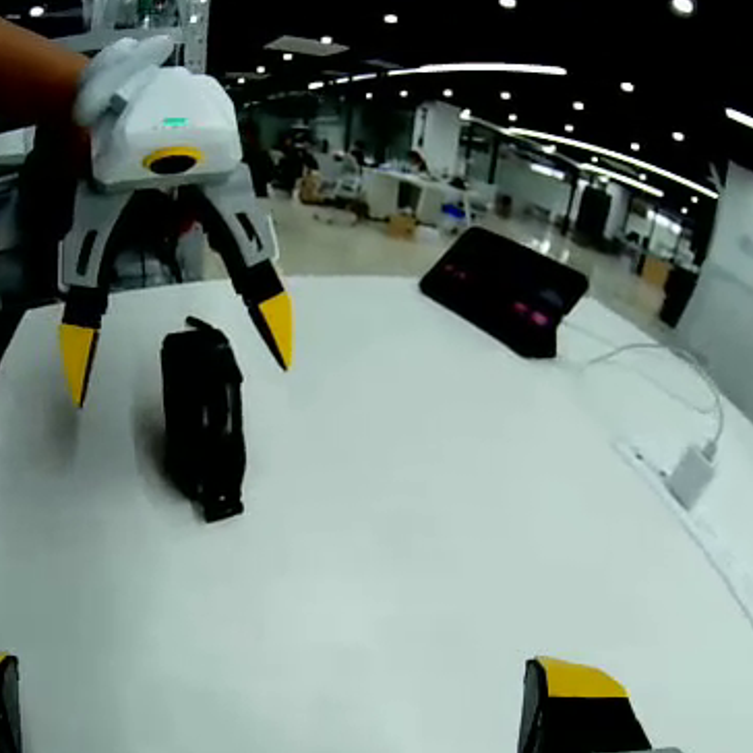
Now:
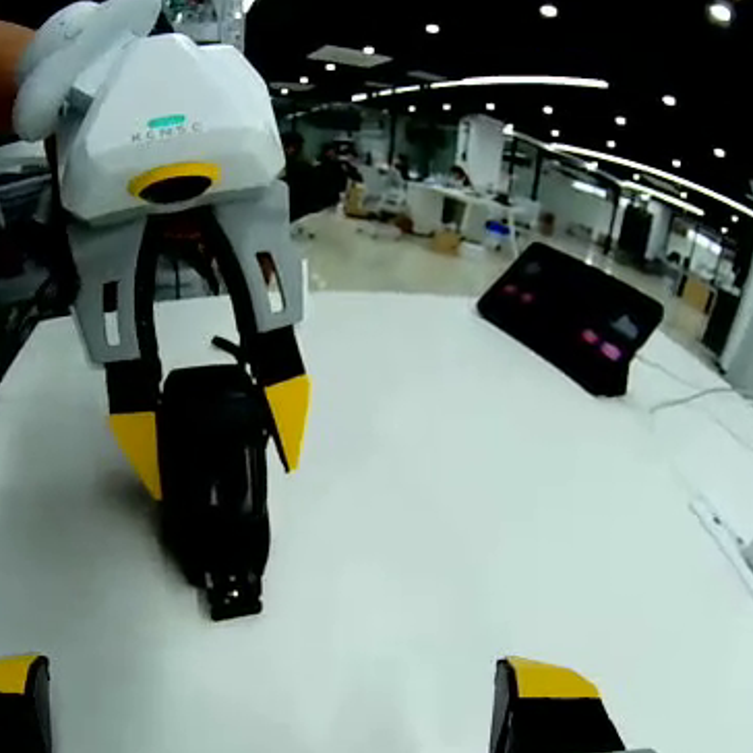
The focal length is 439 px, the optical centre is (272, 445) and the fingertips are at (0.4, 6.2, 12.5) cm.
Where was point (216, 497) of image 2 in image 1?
[207, 418]
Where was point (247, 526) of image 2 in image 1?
[228, 444]
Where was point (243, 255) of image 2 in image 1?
[225, 213]
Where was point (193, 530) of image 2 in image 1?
[187, 455]
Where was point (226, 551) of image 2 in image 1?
[214, 468]
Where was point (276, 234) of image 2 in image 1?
[247, 200]
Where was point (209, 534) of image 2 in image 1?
[200, 451]
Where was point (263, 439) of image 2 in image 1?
[239, 380]
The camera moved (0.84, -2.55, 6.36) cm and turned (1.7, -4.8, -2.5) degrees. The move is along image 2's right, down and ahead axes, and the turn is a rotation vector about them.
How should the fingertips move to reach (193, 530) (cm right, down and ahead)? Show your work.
Match in image 1: (187, 455)
Lens distortion: small
Without the rotation = (187, 455) rotated by (-1.7, 4.8, 2.5) degrees = (224, 465)
Parallax in y = 465 - 530 = -65 px
Pixels from centre = 465 - 445 = 20 px
Depth = (focal length * move down - pixels from centre * move ahead) / parallax = (439 * (-2.55) - 20 * 6.36) / (-65) = (-1119.45 - 127.2) / (-65) = -1246.65 / (-65) = 19.2 cm
Right of the camera = (x - centre x) * depth / focal length = (193 - 272) * 19.2 / 439 = -3.5 cm
Down from the camera = (y - centre y) * depth / focal length = (530 - 445) * 19.2 / 439 = 3.7 cm
Offset = (right, down, depth) - fingertips = (-3.5, 3.7, 19.2) - (0.4, 6.2, 12.5) = (-3.9, -2.5, 6.7) cm
If I closed now, would that point be between the fingertips? no
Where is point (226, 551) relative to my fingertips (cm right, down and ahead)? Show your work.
Match in image 1: (214, 468)
Lens distortion: small
Without the rotation = (214, 468) rotated by (-1.7, 4.8, 2.5) degrees = (250, 479)
Parallax in y = 479 - 551 = -72 px
Pixels from centre = 479 - 445 = 34 px
Depth = (focal length * move down - pixels from centre * move ahead) / parallax = (439 * (-2.55) - 34 * 6.36) / (-72) = (-1119.45 - 216.24) / (-72) = -1335.69 / (-72) = 18.6 cm
Right of the camera = (x - centre x) * depth / focal length = (226 - 272) * 18.6 / 439 = -1.9 cm
Down from the camera = (y - centre y) * depth / focal length = (551 - 445) * 18.6 / 439 = 4.5 cm
Offset = (right, down, depth) - fingertips = (-1.9, 4.5, 18.6) - (0.4, 6.2, 12.5) = (-2.3, -1.7, 6.1) cm
If I closed now, would that point be between the fingertips? no
